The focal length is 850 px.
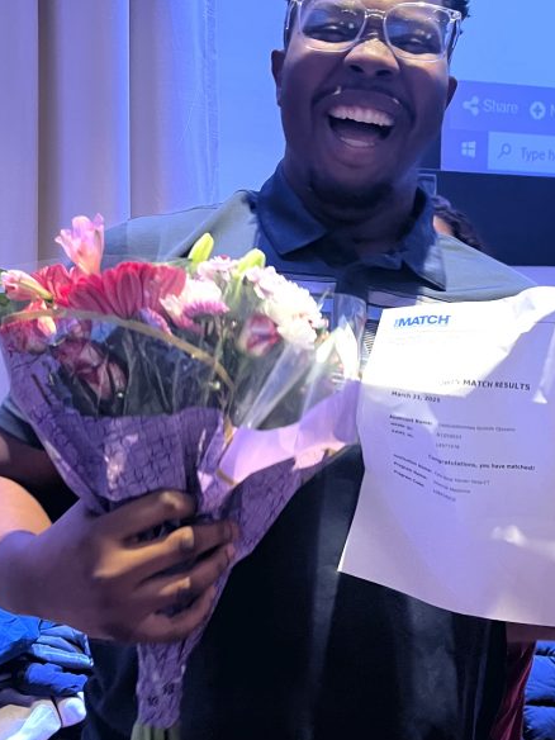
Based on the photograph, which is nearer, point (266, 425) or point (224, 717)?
point (266, 425)

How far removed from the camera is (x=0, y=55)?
1907mm

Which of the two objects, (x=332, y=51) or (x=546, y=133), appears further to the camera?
(x=546, y=133)

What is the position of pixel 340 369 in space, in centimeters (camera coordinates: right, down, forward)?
(5, 0, 68)

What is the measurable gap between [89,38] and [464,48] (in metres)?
0.95

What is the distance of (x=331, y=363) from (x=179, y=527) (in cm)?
17

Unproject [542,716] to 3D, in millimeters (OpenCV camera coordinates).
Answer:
(643, 838, 2012)

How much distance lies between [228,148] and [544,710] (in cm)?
160

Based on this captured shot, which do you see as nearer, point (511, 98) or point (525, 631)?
point (525, 631)

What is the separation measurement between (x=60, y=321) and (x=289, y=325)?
167 mm

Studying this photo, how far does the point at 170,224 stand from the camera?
3.18 ft

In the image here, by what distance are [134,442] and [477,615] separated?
0.34 metres

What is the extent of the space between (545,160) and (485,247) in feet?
1.09

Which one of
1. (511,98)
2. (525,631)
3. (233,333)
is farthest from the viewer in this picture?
(511,98)

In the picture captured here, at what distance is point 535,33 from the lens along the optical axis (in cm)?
222

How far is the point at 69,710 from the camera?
5.33 ft

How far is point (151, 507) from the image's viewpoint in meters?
0.64

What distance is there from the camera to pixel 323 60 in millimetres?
961

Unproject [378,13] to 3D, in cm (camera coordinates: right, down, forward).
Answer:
(12, -41, 97)

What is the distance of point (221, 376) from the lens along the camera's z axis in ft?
2.09

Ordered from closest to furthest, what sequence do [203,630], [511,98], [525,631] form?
[203,630], [525,631], [511,98]

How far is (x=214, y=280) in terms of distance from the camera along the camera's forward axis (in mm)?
643

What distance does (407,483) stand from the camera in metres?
0.72
